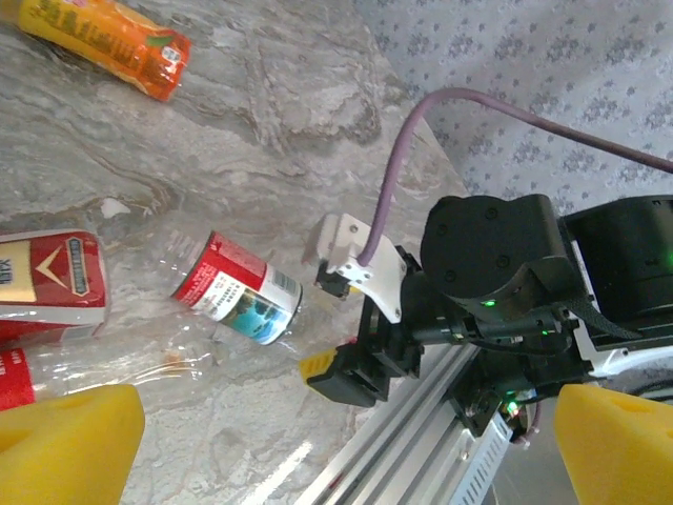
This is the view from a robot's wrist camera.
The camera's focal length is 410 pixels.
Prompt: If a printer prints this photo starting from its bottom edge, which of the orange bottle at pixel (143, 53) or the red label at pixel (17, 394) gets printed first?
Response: the red label

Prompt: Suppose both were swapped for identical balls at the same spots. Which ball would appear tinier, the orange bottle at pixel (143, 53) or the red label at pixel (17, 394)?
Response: the orange bottle

